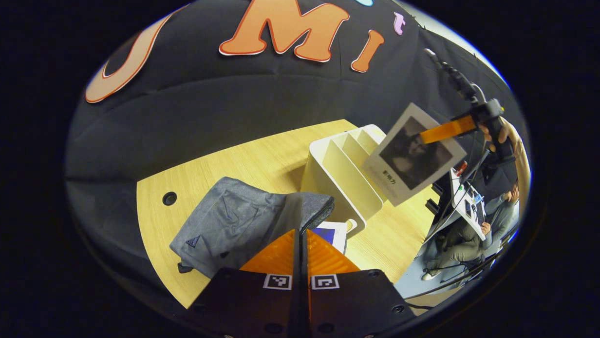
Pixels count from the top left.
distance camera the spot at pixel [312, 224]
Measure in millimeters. 158 millimeters
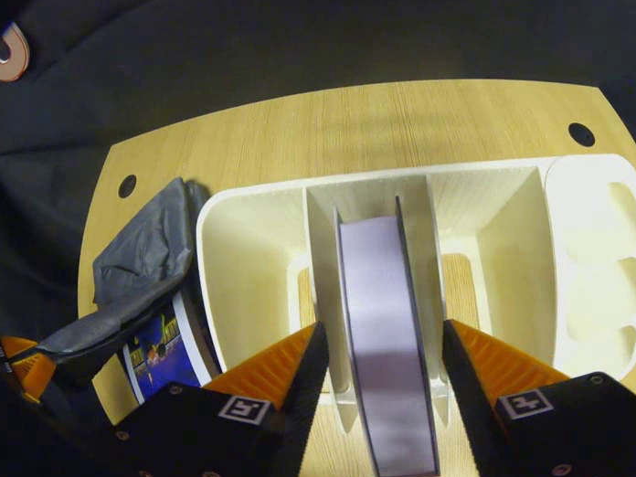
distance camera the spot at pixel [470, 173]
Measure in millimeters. 160 millimeters
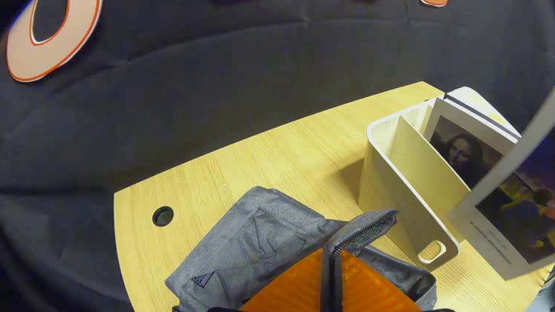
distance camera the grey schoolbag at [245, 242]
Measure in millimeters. 395 millimeters
